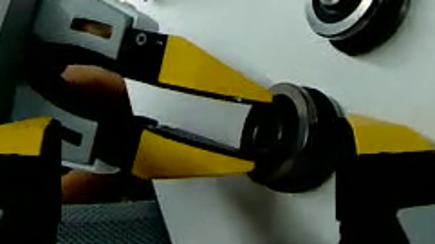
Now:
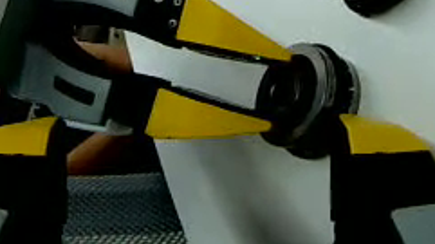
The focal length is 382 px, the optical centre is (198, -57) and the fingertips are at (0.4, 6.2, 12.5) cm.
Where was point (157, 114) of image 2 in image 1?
[143, 156]
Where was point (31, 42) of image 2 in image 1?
[20, 83]
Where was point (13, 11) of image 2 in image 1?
[1, 53]
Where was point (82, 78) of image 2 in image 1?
[69, 119]
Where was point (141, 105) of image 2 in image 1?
[127, 146]
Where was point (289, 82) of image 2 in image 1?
[272, 123]
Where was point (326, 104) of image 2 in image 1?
[308, 142]
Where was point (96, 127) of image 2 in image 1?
[84, 166]
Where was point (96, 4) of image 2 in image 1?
[81, 46]
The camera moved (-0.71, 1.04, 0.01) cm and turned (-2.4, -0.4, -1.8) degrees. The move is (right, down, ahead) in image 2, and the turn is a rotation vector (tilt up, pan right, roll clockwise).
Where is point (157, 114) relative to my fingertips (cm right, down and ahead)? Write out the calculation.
In image 1: (143, 156)
Lens distortion: too large to triangulate
Depth by eye ≈ 13.3 cm
Right of the camera ≈ -1.5 cm
Down from the camera ≈ 6.4 cm
Offset = (right, down, depth) - fingertips = (-1.5, 6.4, 13.3) - (0.4, 6.2, 12.5) = (-1.9, 0.2, 0.8) cm
Between the fingers? maybe
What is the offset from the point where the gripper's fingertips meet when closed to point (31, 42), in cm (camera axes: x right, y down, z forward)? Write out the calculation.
In image 1: (20, 83)
Lens distortion: too large to triangulate
Depth by eye ≈ 16.5 cm
Right of the camera ≈ -8.0 cm
Down from the camera ≈ 4.7 cm
Offset = (right, down, depth) - fingertips = (-8.0, 4.7, 16.5) - (0.4, 6.2, 12.5) = (-8.4, -1.5, 4.0) cm
Between the fingers? no
